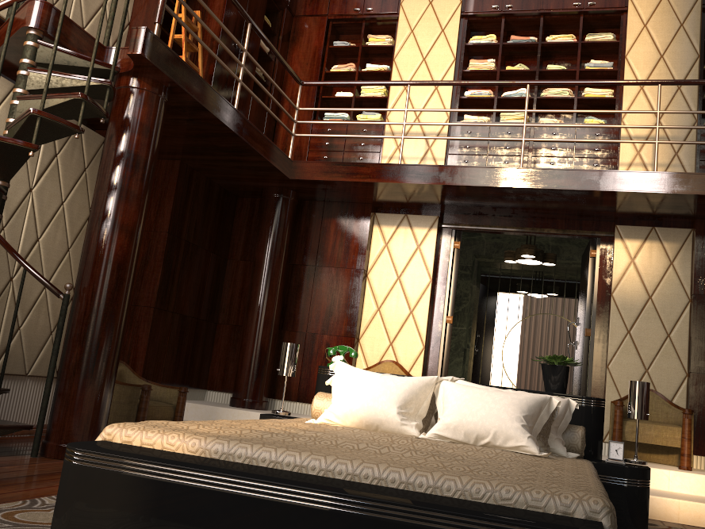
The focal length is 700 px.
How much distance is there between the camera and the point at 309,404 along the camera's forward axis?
6.17 meters

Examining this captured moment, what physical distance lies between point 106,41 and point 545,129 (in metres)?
3.74

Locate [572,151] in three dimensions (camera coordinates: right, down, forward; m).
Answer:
(1.92, -0.98, 6.08)

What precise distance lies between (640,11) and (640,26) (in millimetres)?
143

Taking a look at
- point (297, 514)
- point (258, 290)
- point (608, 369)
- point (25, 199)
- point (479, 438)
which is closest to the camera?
point (297, 514)

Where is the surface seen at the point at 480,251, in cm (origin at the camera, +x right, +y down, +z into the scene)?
(141, -14, 770)

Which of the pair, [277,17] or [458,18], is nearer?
[458,18]

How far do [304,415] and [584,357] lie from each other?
2.41m

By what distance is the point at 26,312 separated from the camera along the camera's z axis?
4.64 metres

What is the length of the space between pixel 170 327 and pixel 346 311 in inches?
59.2

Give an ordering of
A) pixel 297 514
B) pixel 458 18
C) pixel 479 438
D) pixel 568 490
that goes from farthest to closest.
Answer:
pixel 458 18
pixel 479 438
pixel 568 490
pixel 297 514

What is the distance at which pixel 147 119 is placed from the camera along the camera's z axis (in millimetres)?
4178

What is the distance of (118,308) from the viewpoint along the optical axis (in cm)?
402

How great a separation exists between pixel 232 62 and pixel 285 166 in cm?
109

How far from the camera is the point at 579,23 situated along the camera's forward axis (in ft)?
21.3

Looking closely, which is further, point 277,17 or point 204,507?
point 277,17

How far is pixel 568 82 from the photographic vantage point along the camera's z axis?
5.42m

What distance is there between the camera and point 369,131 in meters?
6.68

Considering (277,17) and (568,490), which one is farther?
(277,17)

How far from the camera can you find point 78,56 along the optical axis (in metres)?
3.88

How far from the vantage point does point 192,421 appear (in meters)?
2.51

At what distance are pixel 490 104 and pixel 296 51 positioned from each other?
203 centimetres

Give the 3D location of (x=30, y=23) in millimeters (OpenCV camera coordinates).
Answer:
(-1690, -1267, 3728)
